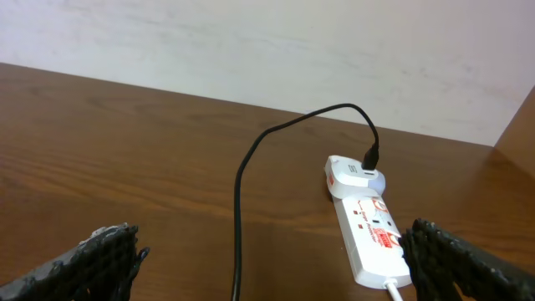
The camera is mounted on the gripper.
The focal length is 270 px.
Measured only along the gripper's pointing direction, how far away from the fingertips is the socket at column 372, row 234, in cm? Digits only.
16
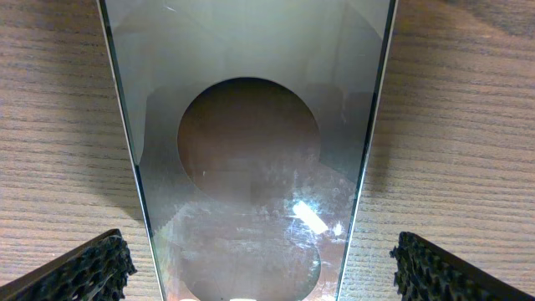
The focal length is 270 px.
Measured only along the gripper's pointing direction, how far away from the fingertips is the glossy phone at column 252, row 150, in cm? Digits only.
1
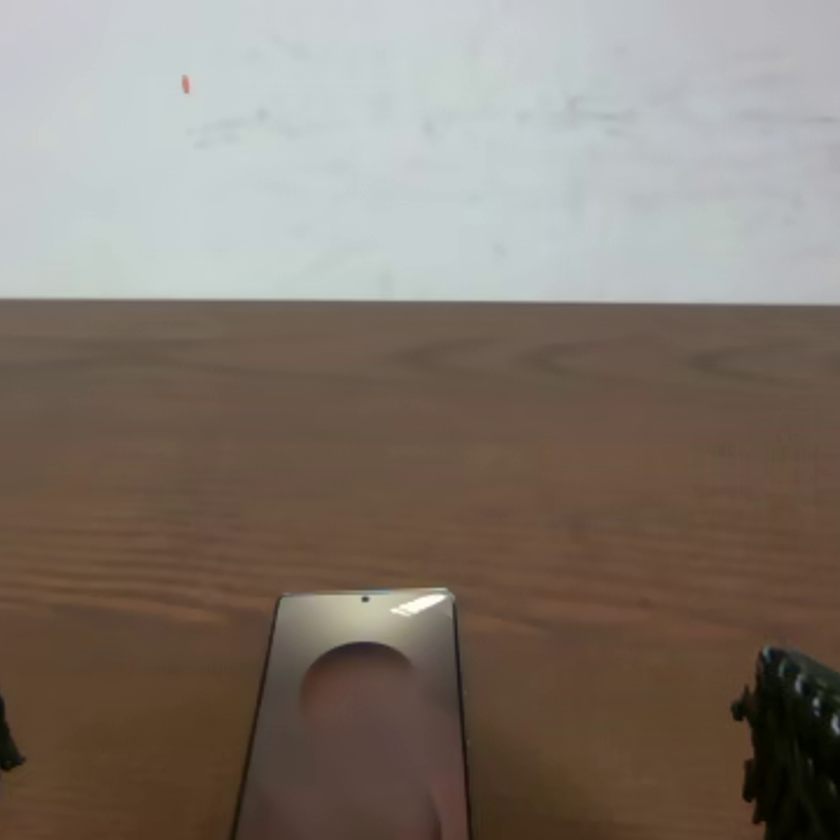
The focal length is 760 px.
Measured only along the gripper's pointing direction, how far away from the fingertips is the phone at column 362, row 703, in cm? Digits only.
14
